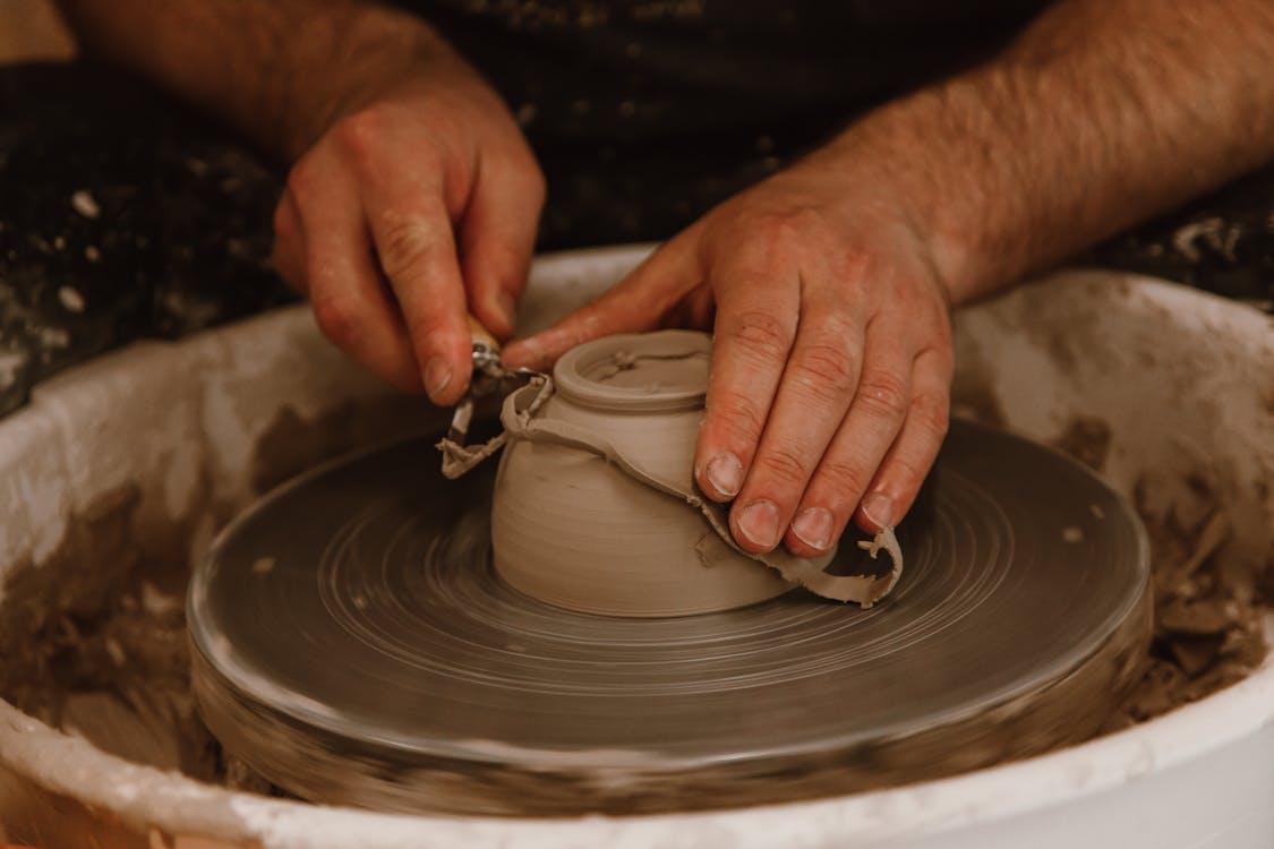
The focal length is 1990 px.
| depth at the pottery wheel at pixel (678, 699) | 586 millimetres |
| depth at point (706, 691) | 589 millimetres |
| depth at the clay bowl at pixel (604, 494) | 623 millimetres |
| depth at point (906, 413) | 651 millimetres |
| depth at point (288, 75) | 905 millimetres |
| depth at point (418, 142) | 729 millimetres |
